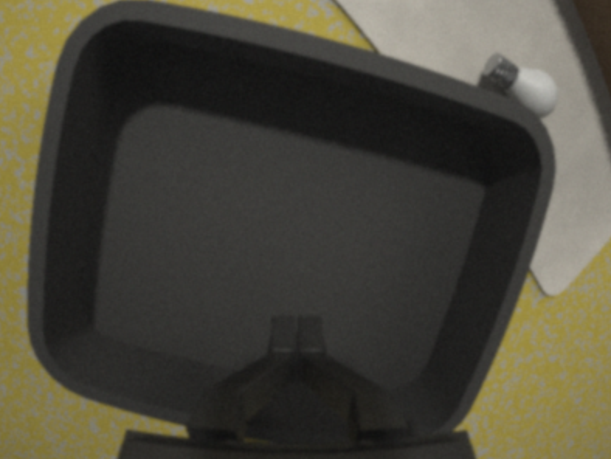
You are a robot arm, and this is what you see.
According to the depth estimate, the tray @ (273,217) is 171 mm from the camera.
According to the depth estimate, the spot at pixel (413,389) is 192 mm from the camera.
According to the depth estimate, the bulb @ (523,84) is 152 mm from the camera.
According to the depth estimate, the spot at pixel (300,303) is 182 mm from the camera.
